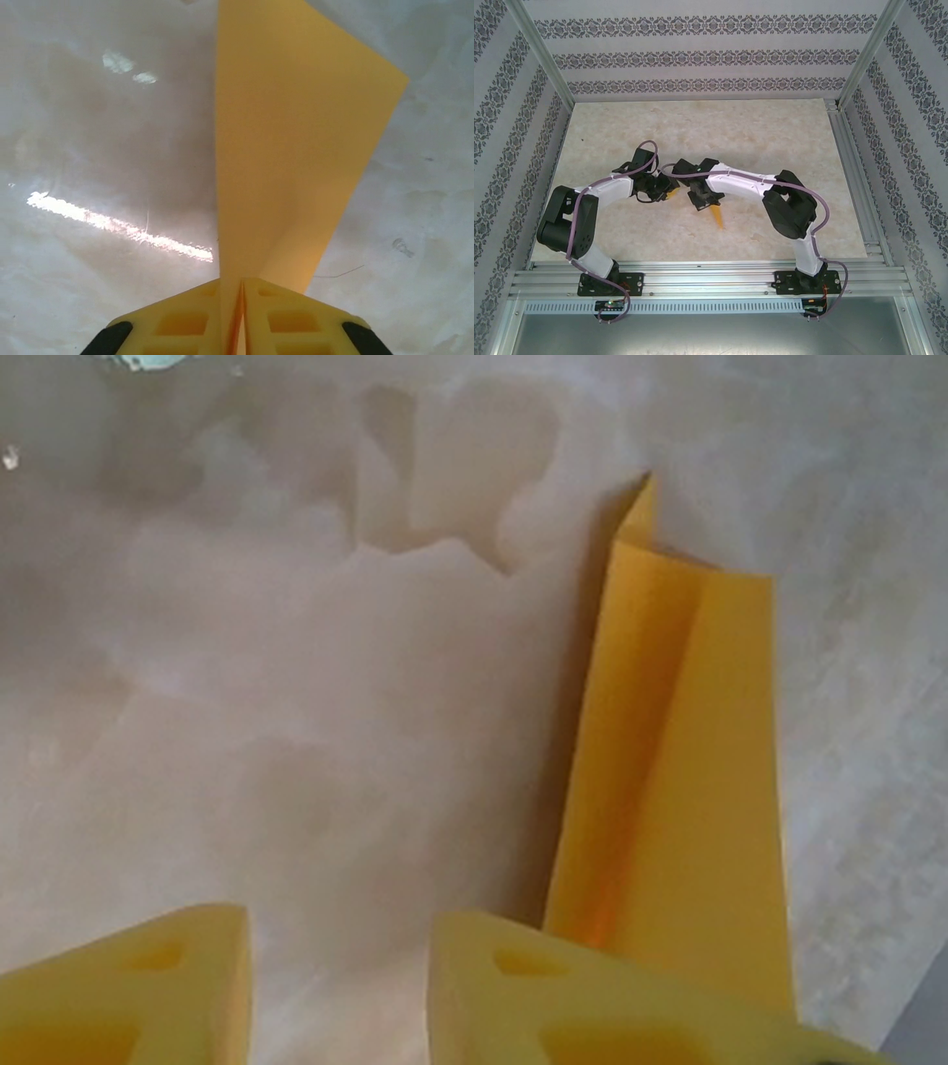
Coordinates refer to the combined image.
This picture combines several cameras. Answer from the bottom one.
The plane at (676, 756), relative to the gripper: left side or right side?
right

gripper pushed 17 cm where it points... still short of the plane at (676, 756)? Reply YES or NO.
NO.

